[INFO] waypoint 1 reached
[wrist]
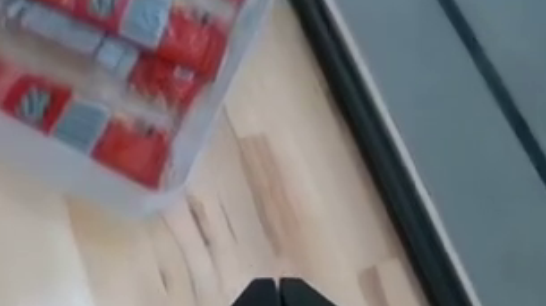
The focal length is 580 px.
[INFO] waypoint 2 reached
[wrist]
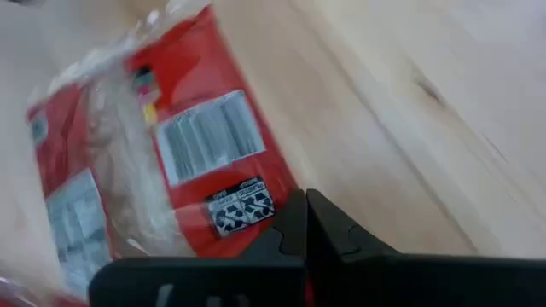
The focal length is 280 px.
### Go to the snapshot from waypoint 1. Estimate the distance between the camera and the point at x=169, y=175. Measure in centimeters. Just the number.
37.3

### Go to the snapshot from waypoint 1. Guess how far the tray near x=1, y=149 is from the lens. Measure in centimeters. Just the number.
34.9

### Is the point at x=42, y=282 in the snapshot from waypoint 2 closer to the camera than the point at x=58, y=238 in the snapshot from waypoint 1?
yes

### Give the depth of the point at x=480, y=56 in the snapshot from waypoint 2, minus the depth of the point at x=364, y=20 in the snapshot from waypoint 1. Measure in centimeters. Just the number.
-176.1

